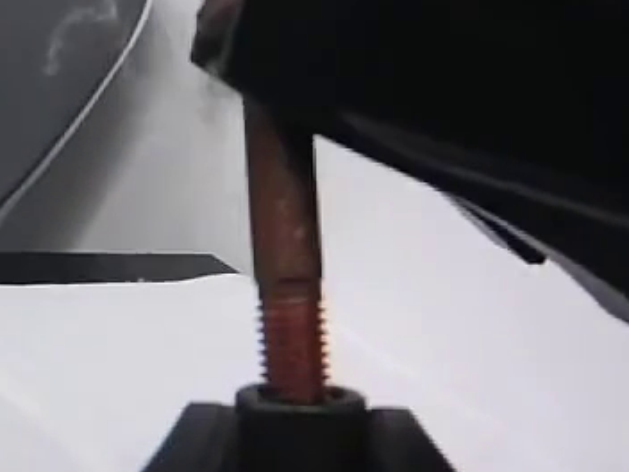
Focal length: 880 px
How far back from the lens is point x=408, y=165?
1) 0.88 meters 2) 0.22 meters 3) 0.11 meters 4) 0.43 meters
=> 3
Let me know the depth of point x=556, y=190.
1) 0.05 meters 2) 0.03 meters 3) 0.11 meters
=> 3
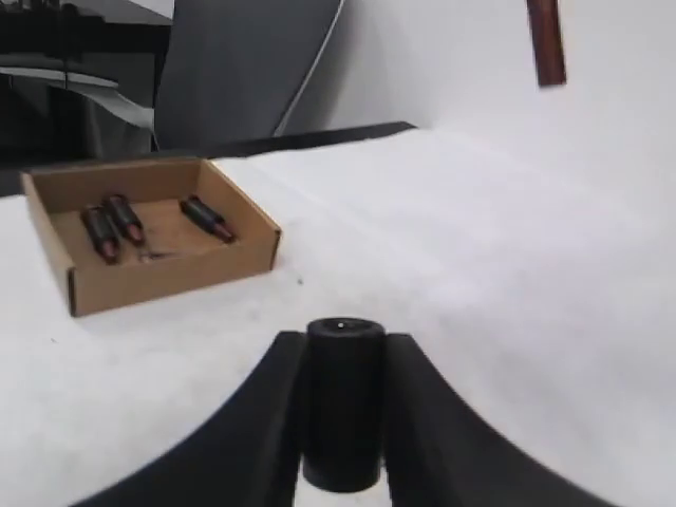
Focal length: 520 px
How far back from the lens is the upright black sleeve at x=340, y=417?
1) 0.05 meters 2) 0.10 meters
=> 2
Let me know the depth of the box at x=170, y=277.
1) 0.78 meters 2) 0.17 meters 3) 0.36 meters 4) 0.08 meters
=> 3
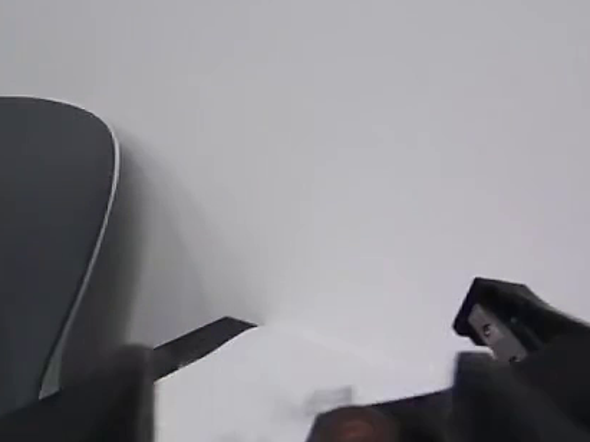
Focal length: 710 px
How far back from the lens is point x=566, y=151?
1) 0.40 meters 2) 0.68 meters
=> 2
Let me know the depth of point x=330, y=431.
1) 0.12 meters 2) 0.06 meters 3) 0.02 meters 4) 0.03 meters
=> 1
